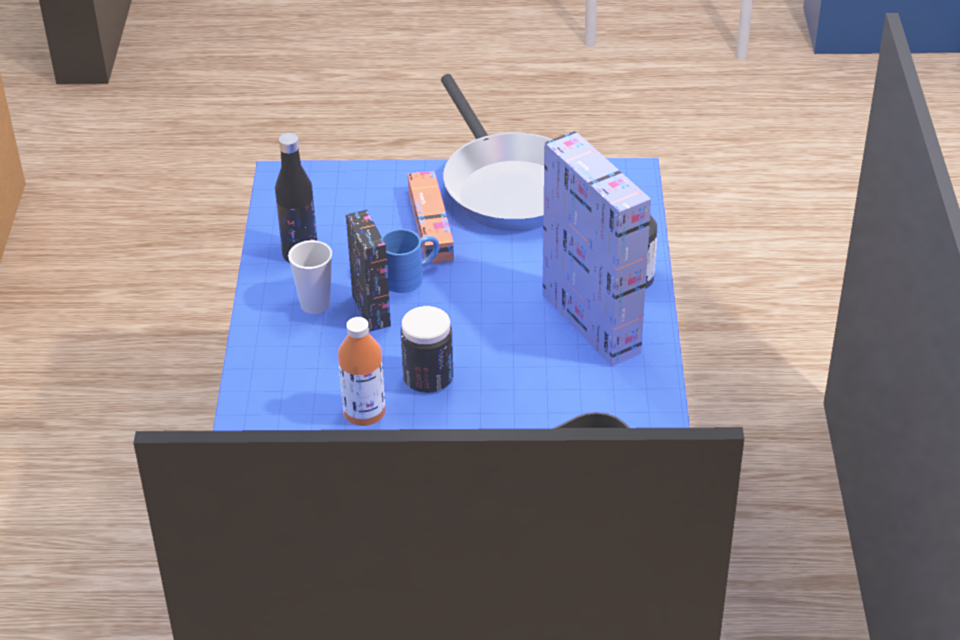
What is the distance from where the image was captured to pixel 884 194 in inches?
116.09

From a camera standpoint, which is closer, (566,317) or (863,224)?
(566,317)

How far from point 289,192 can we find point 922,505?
1.089m

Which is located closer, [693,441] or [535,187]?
[693,441]

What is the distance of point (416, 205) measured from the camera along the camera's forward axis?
9.696ft

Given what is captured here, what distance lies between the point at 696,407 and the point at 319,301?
1.013 meters

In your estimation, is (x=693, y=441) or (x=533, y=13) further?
(x=533, y=13)

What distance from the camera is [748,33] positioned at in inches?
172.77

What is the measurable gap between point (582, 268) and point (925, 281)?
0.513m

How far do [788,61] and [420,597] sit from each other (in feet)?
8.186

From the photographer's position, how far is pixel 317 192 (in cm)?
305.2

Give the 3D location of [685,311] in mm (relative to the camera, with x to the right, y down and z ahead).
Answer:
(431, -18, 3736)

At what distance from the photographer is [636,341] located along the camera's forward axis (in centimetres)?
271.4

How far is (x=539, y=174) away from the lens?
307.5cm

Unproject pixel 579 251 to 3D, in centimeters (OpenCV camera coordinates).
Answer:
(14.9, -10.3, 267.3)

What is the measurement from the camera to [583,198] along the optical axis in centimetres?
259.9

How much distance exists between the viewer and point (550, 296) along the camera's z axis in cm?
281.9
